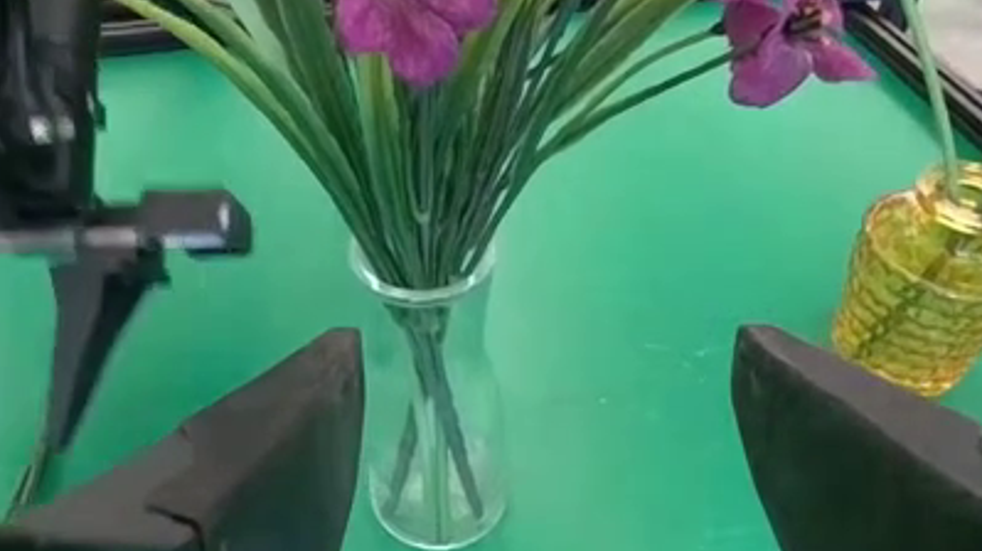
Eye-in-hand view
How far away along the pointing direction is the small yellow vase at (936, 276) from the gripper fingertips, in cm?
20.6cm
In the photo, does the small yellow vase at (936, 276) appear to the left of the hand? Yes or no?
No
